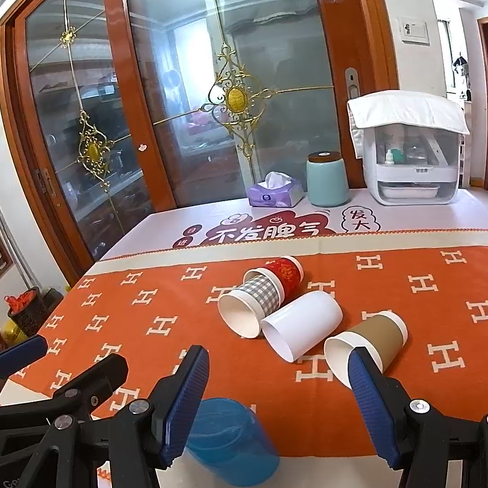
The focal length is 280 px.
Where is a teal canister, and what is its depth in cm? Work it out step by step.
Position in the image: (327, 183)
Edges: (306, 180), (347, 178)
Apparent size = sqrt((347 - 306)^2 + (180 - 178)^2) = 41 px
True size ≈ 10.4 cm
Distance = focal length * true size / apparent size = 280 * 10.4 / 41 = 71.0 cm
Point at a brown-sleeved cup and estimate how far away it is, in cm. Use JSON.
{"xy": [382, 333], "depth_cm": 28.1}
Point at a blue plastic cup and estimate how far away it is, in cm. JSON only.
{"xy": [227, 439], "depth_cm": 17.6}
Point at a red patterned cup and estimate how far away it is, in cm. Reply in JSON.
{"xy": [284, 270], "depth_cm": 40.9}
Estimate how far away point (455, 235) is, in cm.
50.4
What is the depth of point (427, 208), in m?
0.62
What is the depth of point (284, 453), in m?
0.25
